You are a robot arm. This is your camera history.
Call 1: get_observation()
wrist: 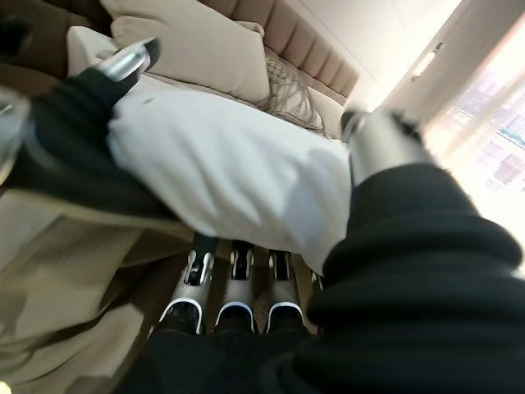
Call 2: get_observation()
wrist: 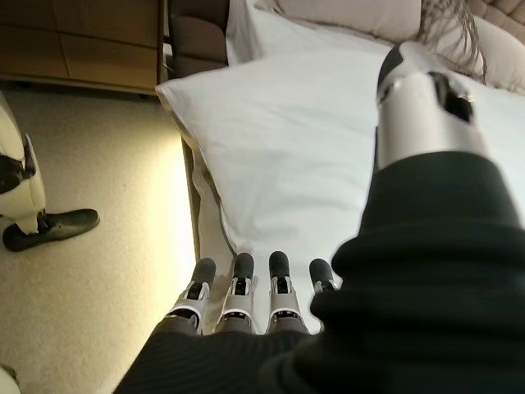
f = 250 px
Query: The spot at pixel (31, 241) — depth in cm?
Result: Around 64.8 cm.
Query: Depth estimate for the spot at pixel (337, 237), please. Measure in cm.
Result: Around 31.1 cm.
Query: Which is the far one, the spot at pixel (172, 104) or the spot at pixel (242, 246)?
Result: The spot at pixel (172, 104).
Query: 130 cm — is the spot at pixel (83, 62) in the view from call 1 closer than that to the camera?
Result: Yep.
